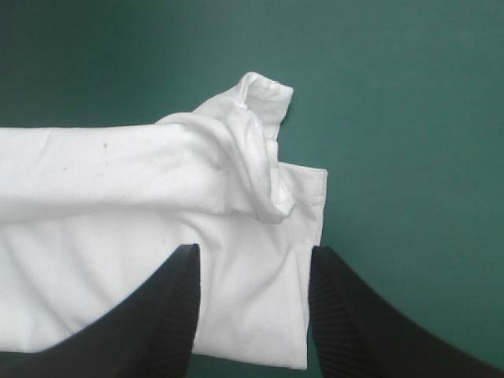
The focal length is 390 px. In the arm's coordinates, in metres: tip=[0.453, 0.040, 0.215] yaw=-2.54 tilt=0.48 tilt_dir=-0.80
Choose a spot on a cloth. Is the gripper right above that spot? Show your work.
Cloth: at (98, 202)
Where the gripper would land: (269, 242)
Offset right in the picture ≈ -0.113 m
Offset up in the picture ≈ 0.023 m
Picture right, in the arm's axes = (cos(yaw), sin(yaw)) = (cos(-2.54), sin(-2.54)) = (-0.824, -0.566)
Picture up, in the arm's axes = (-sin(yaw), cos(yaw)) = (0.566, -0.824)
Move = offset right × picture right + offset up × picture up = -0.113 × (-0.824, -0.566) + 0.023 × (0.566, -0.824) = (0.106, 0.045) m
Goal = tip + move = (0.453, 0.040) + (0.106, 0.045) = (0.559, 0.085) m
Length of the move = √(0.106² + 0.045²) = 0.115 m
Lined up (within 0.02 m)? 0.115 ≥ 0.02, so no
